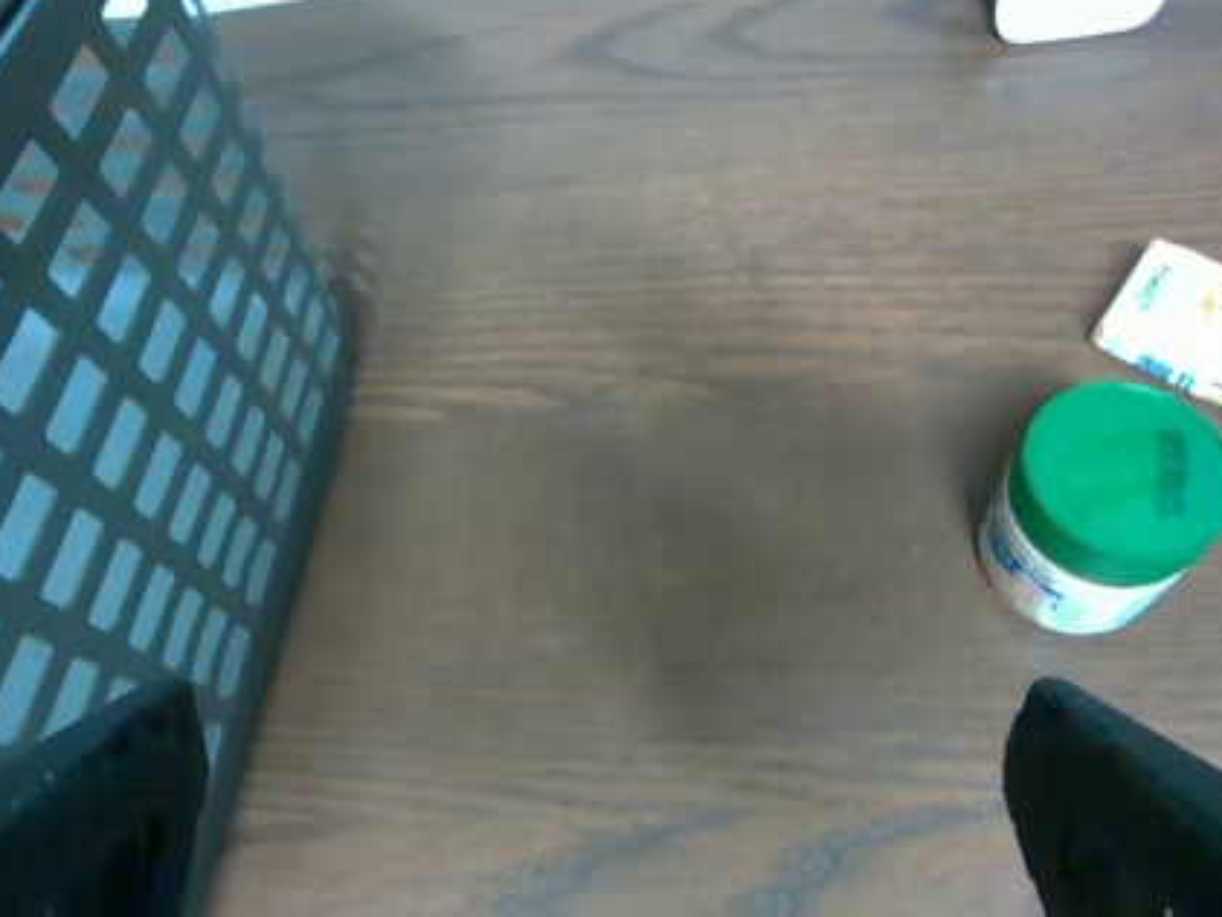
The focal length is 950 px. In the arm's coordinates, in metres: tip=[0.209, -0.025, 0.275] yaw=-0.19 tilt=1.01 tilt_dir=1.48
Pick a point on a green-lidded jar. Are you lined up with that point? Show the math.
Green-lidded jar: at (1110, 512)
Going straight down, the gripper lands at: (712, 904)
Offset right in the image ≈ 0.137 m
Offset up in the image ≈ 0.107 m
Image right, in the arm's axes = (cos(yaw), sin(yaw)) = (cos(-0.19), sin(-0.19)) = (0.982, -0.189)
Image up, in the arm's axes = (-sin(yaw), cos(yaw)) = (0.189, 0.982)
Move = offset right * image right + offset up * image up = 0.137 * (0.982, -0.189) + 0.107 * (0.189, 0.982) = (0.155, 0.079) m
New position = tip + move = (0.209, -0.025) + (0.155, 0.079) = (0.364, 0.054) m
Length of the move = sqrt(0.155^2 + 0.079^2) = 0.174 m
Lined up (within 0.02 m)? 0.174 >= 0.02, so no
